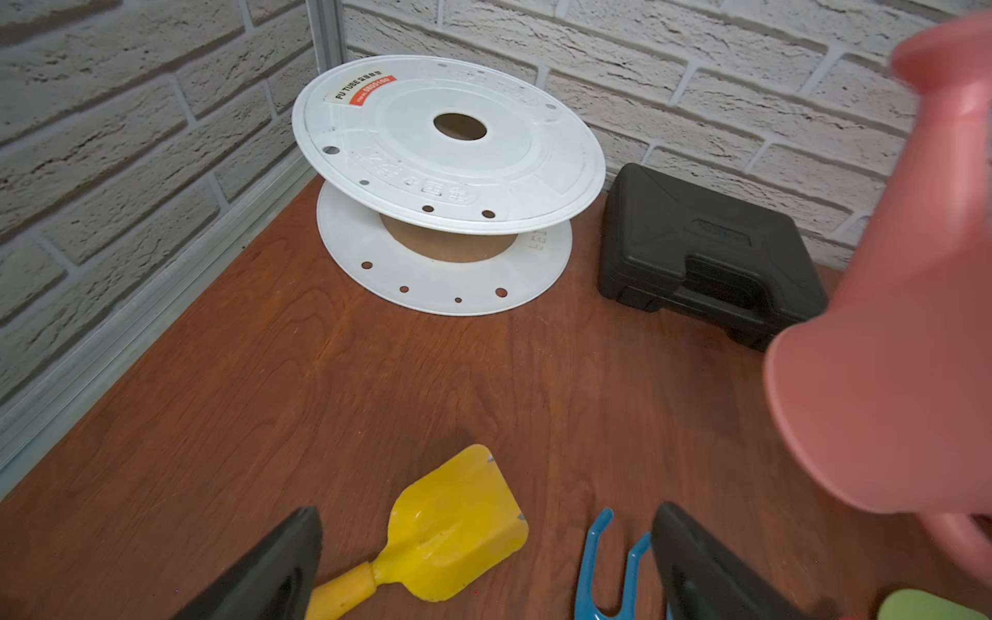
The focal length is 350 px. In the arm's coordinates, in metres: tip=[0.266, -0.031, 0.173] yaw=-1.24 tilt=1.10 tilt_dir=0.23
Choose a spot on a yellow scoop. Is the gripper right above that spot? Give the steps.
Yellow scoop: pixel (450, 515)
Where the gripper would land: (438, 555)
Offset right in the image ≈ 0.007 m
Offset up in the image ≈ 0.022 m
Image right, in the arm's axes = (cos(yaw), sin(yaw)) = (cos(-1.24), sin(-1.24)) = (0.325, -0.946)
Image up, in the arm's axes = (-sin(yaw), cos(yaw)) = (0.946, 0.325)
Move = offset right · image right + offset up · image up = 0.007 · (0.325, -0.946) + 0.022 · (0.946, 0.325) = (0.023, 0.001) m
Goal = tip + move = (0.266, -0.031) + (0.023, 0.001) = (0.289, -0.030) m
Length of the move = √(0.023² + 0.001²) = 0.023 m
Lined up (within 0.02 m)? 0.023 ≥ 0.02, so no
